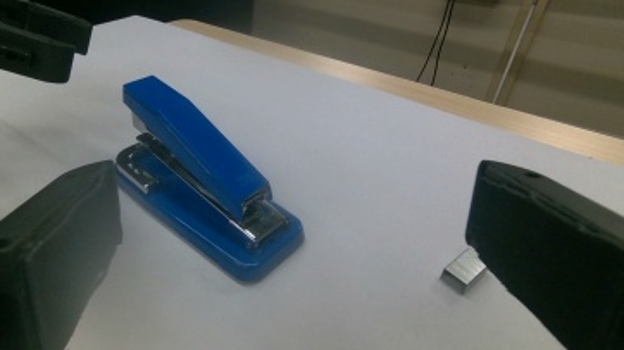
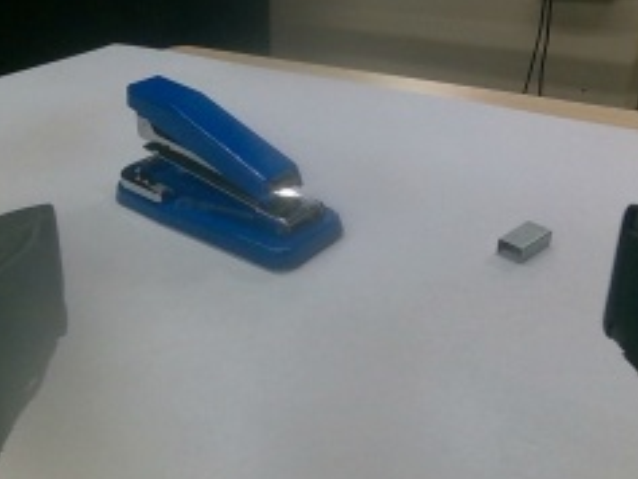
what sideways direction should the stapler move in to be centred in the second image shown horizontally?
Right
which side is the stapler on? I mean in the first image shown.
Left
